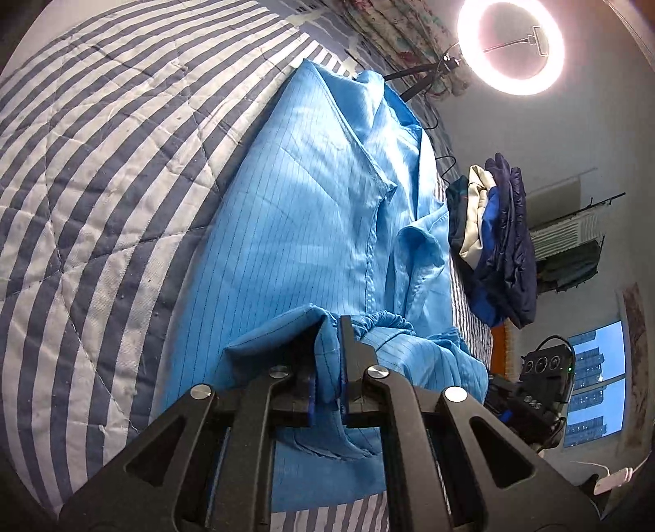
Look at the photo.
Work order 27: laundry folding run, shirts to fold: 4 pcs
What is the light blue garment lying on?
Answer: a striped quilted bedspread
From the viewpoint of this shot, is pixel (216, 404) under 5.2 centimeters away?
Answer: no
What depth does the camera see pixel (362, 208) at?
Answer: around 22.1 centimeters
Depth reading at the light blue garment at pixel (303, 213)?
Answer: around 16.5 centimeters
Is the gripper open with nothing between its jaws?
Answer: no, it's on some blue fabric
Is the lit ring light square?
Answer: No, the lit ring light is round.
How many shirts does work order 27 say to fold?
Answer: 4 pcs
